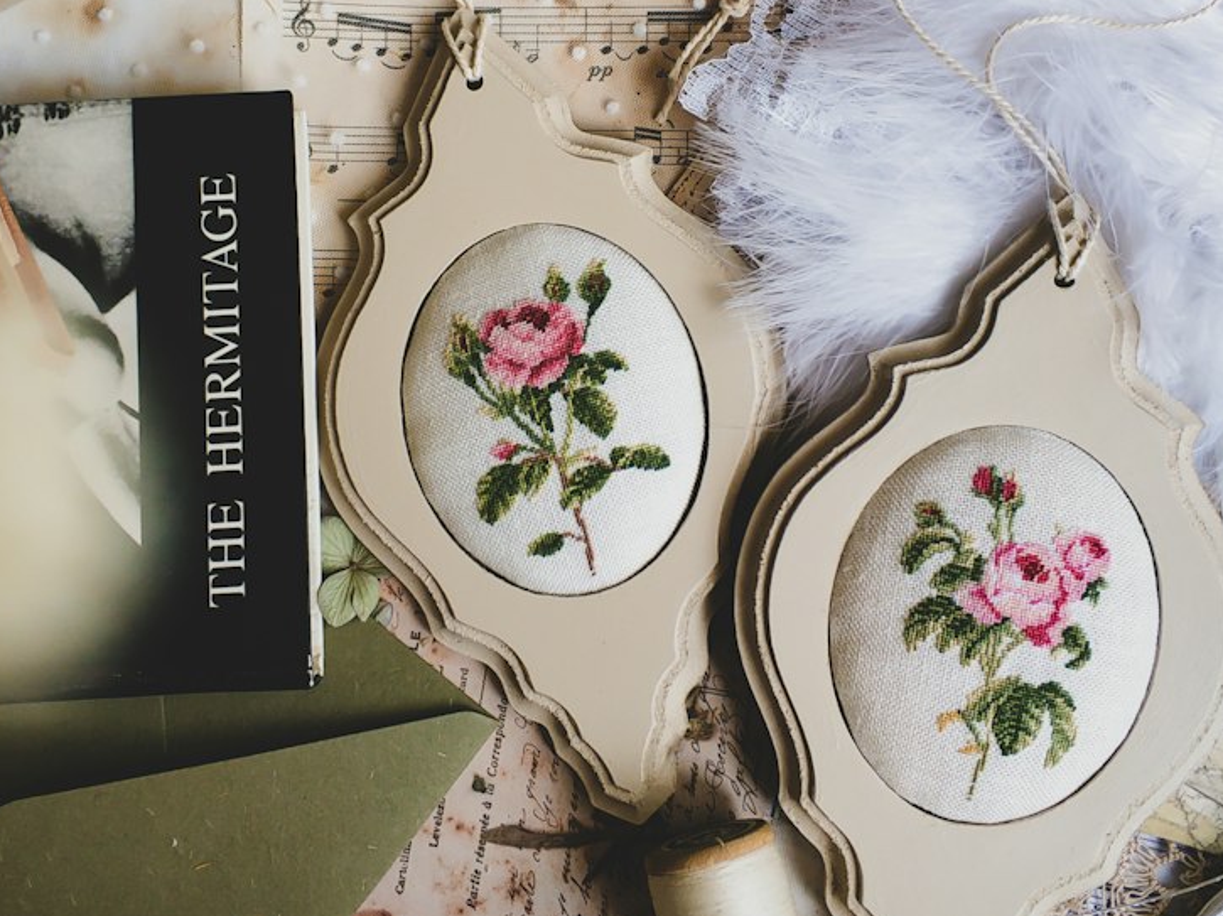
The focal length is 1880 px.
The range from the camera to the black book cover is 35.7 cm.
The spot at pixel (43, 86) appears at a camera distance of 37.9 cm.
The black book cover @ (171, 385) and the spot at pixel (230, 657) are 5.2 cm apart.
The 3D distance between the spot at pixel (1004, 431) and the spot at pixel (451, 186) comes to 11.6 cm.
Seen from the camera, the spot at pixel (451, 186) lies at a depth of 36.6 cm.
The spot at pixel (1004, 431) lies at roughly 35.1 cm from the camera.
